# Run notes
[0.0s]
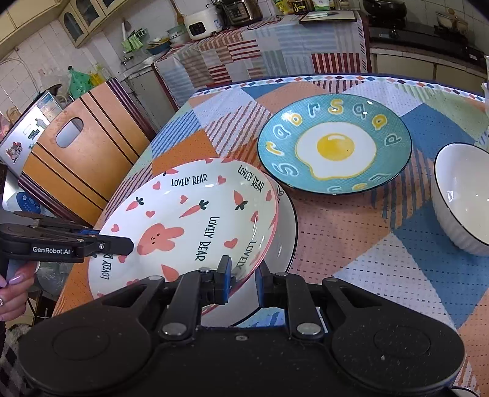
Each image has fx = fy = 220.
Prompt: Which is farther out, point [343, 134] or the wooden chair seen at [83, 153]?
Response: wooden chair seen at [83, 153]

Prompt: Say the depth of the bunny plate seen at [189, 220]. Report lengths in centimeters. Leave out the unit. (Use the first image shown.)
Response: 21.7

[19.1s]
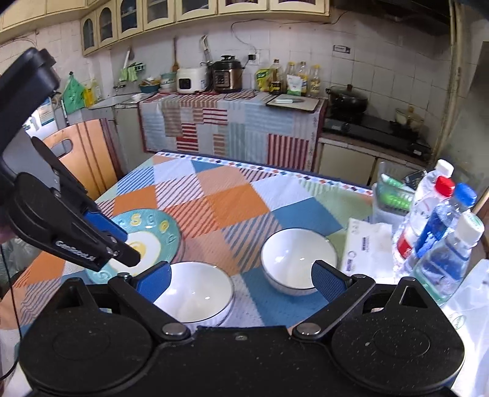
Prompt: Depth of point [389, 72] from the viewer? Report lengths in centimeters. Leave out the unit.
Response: 106.7

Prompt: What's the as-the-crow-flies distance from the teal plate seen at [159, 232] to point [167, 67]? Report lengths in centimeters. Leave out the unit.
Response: 190.3

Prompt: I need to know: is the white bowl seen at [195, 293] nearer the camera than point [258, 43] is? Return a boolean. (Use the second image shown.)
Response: True

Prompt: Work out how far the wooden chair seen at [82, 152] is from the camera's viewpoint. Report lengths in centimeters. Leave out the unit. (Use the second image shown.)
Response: 64.9

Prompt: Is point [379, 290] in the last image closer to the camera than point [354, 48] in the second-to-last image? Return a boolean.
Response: True

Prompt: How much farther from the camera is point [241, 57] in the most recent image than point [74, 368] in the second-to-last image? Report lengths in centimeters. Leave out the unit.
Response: 139.4

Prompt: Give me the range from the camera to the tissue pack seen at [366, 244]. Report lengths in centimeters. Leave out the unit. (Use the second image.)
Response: 34.3

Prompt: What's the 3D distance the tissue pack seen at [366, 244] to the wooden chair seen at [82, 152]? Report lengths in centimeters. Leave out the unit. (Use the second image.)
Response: 87.7

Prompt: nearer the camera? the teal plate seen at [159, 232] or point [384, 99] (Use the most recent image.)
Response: teal plate seen at [159, 232]

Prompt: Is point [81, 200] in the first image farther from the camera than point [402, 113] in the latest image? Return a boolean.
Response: False

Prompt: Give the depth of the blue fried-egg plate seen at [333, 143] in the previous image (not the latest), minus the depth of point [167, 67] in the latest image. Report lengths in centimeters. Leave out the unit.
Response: -141.2

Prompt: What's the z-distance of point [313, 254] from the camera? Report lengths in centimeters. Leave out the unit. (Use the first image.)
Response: 21.3

